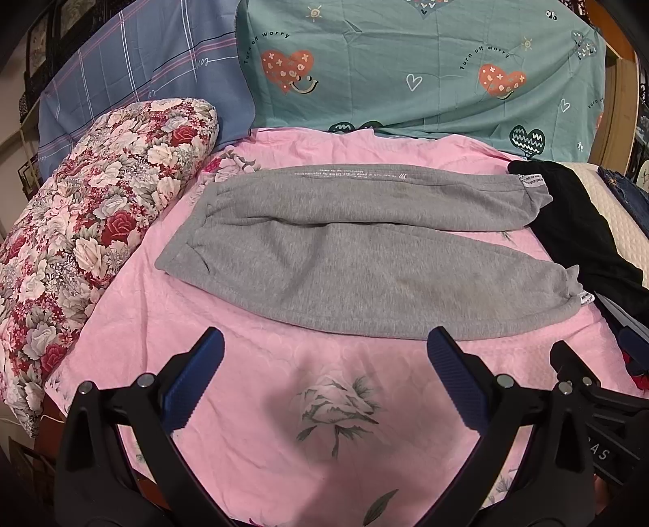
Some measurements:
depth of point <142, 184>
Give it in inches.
15 inches.
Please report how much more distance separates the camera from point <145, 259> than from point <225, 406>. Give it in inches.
6 inches.
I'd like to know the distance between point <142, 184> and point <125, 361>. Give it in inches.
13 inches.
